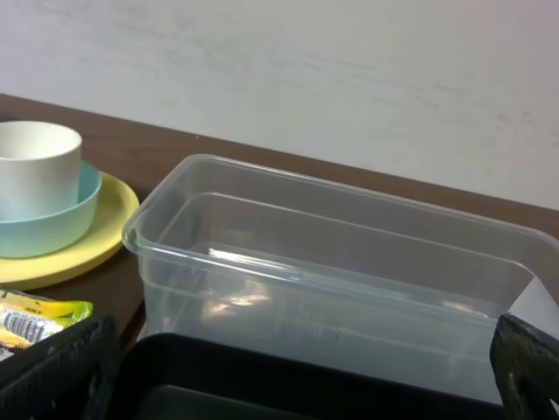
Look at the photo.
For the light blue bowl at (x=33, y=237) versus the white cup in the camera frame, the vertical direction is down.
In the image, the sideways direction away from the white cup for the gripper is right.
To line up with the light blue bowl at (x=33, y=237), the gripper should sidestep left.
